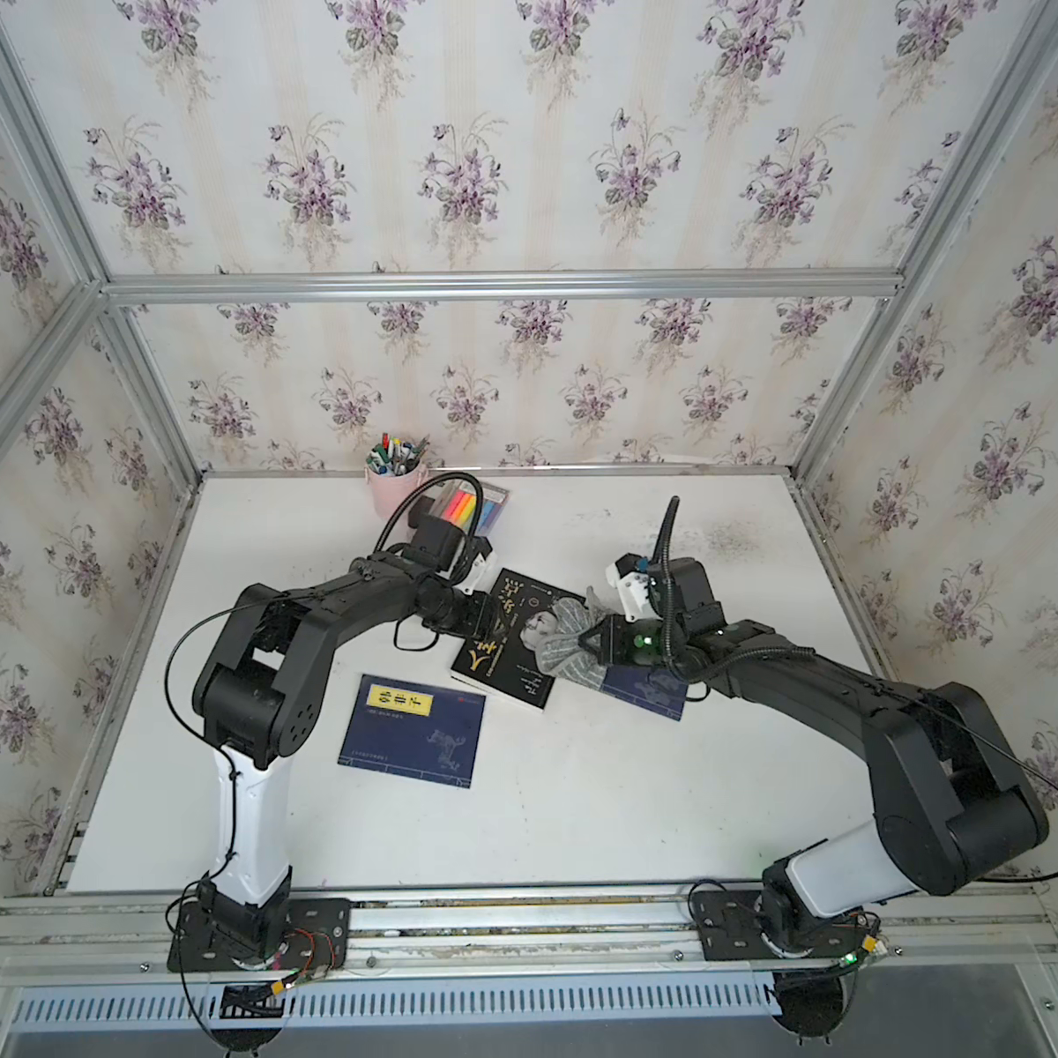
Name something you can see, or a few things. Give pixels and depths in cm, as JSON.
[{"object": "pens in cup", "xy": [391, 458], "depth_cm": 112.3}]
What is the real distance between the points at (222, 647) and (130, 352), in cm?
70.0
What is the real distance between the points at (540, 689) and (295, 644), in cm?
48.0
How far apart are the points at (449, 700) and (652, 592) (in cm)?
34.8
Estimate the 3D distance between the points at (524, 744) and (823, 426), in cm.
80.3
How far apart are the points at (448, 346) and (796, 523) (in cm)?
70.2
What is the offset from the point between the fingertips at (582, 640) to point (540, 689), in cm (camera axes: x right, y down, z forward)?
-5.8, 7.6, 2.4
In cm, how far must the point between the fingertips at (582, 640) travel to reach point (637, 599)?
11.1
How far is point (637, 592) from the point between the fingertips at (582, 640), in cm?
11.5
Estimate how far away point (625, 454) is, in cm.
128.2
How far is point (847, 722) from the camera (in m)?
0.52
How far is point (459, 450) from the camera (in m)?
1.26
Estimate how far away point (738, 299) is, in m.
1.03
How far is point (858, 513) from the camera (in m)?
1.14
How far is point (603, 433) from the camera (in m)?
1.24
